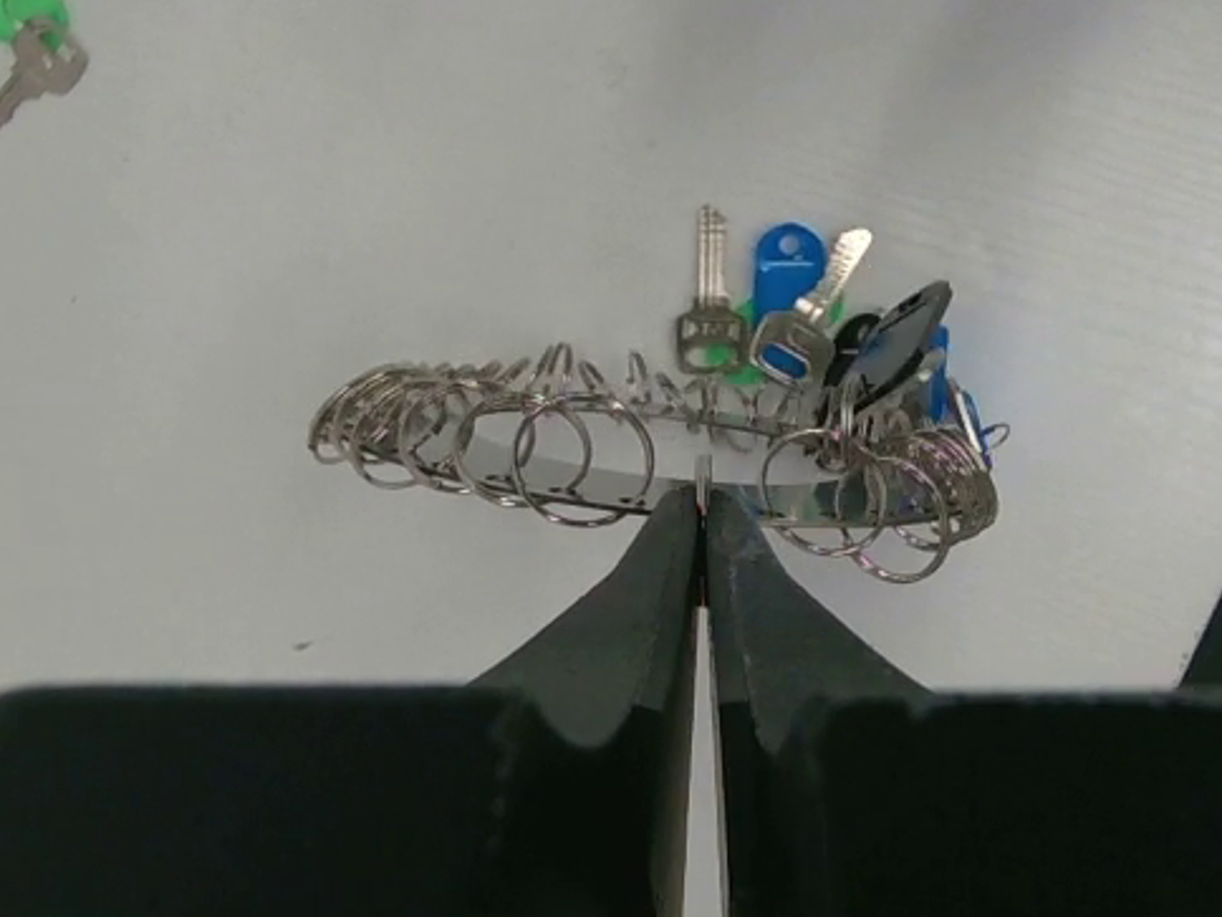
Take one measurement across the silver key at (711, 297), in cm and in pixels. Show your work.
Physical span ~ 5.1 cm
Endpoints: (711, 208), (711, 372)
Span in pixels = 372 - 208 = 164 px
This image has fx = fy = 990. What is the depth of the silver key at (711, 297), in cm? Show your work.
Distance from the camera = focal length * physical span / span in pixels = 990 * 5.1 / 164 = 30.8 cm
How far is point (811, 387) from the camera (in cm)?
30.4
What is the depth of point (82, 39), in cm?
33.9
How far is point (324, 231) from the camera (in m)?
0.331
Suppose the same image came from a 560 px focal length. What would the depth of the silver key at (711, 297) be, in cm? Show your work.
Distance from the camera = focal length * physical span / span in pixels = 560 * 5.1 / 164 = 17.4 cm
